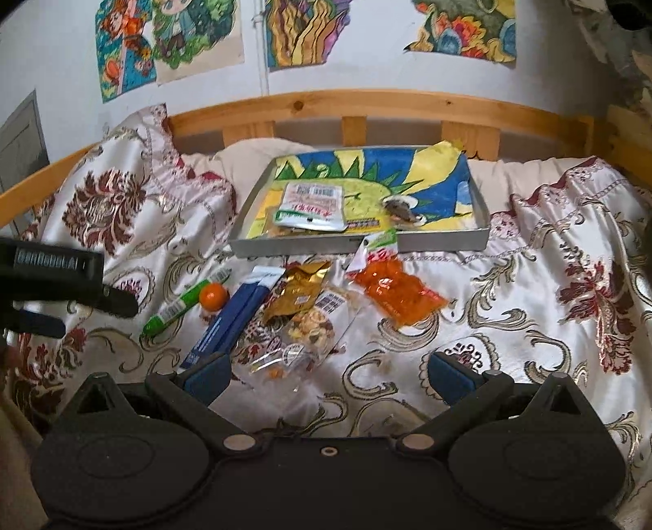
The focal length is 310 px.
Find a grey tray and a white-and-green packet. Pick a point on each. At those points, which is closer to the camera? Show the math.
Grey tray: pixel (443, 240), depth ≈ 35.6 cm
White-and-green packet: pixel (311, 206), depth ≈ 43.2 cm
Depths: 35.6 < 43.2
Answer: grey tray
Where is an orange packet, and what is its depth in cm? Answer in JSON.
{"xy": [393, 293], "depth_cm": 31.5}
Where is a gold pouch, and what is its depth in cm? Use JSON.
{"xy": [300, 291], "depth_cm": 31.3}
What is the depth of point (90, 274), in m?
0.117
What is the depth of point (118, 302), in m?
0.159
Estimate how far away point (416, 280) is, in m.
0.323
